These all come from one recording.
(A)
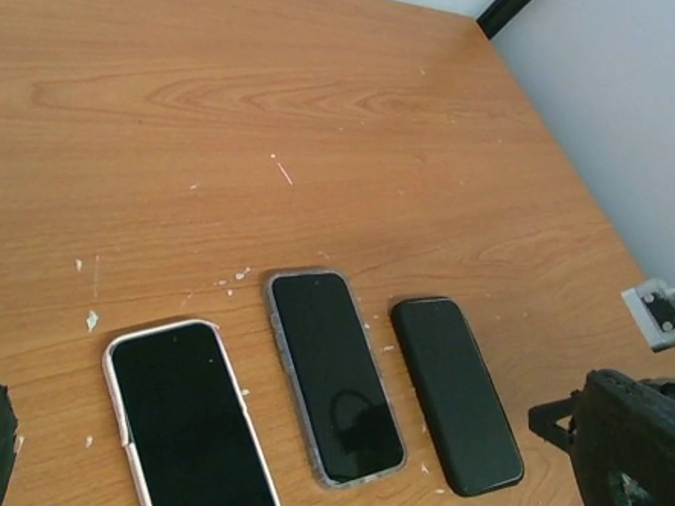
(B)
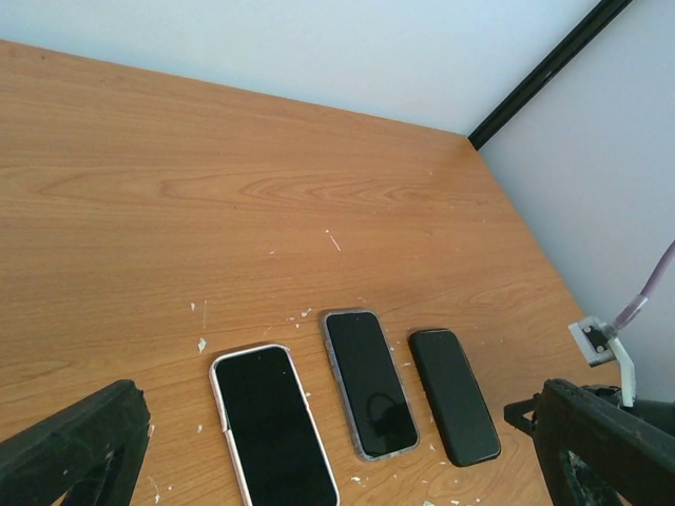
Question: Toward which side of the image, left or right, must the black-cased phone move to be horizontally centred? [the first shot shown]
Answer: Left.

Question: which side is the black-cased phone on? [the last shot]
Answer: Right.

